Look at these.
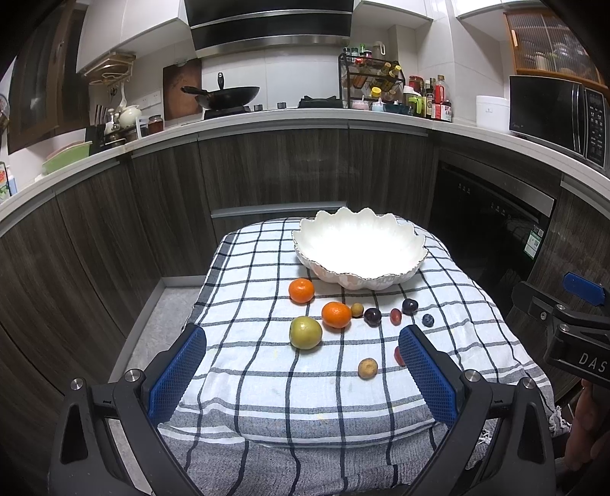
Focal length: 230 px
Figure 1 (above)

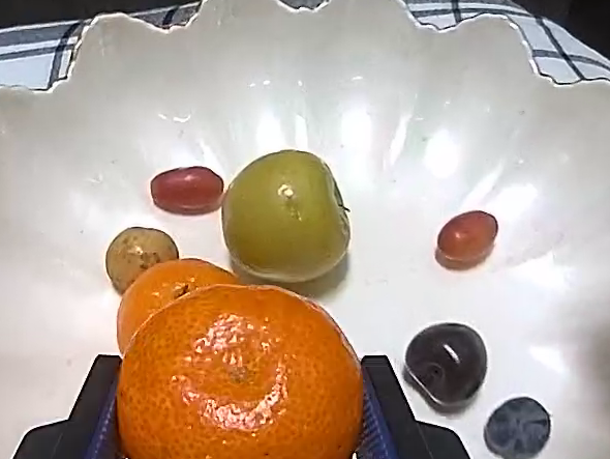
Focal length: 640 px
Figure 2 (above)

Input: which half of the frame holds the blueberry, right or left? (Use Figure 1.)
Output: Right.
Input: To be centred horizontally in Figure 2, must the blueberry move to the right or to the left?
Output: Left.
